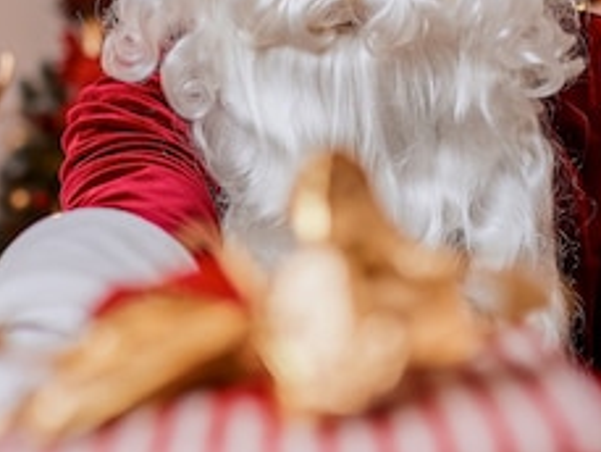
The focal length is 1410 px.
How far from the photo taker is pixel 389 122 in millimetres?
1243

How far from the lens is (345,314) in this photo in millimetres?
628

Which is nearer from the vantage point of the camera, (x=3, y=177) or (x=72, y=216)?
(x=72, y=216)

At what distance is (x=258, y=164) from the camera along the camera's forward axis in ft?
4.07

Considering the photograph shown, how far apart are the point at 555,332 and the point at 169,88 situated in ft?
1.33

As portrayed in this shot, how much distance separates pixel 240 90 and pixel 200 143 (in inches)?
2.4

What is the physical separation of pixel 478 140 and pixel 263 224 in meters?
0.21

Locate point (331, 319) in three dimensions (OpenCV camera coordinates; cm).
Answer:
(1, 4, 63)

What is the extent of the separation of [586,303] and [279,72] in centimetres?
38

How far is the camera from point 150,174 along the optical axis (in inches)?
43.0

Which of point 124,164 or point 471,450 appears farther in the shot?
point 124,164

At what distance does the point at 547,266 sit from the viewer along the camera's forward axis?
1216mm

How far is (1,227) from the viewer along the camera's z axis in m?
3.15

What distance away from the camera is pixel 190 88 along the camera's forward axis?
49.9 inches

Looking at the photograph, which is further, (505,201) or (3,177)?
(3,177)

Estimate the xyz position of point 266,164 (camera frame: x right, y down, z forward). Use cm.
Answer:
(-3, -5, 123)

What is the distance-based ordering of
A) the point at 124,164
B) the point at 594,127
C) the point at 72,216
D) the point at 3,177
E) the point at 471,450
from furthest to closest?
the point at 3,177 > the point at 594,127 > the point at 124,164 > the point at 72,216 > the point at 471,450

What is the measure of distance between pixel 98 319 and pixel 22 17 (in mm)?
2730

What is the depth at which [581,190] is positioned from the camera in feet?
4.36

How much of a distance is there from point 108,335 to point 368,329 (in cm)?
12

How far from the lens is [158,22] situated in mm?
1301

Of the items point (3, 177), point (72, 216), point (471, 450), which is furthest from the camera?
point (3, 177)

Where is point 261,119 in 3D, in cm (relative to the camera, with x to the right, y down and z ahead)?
(-3, -9, 123)
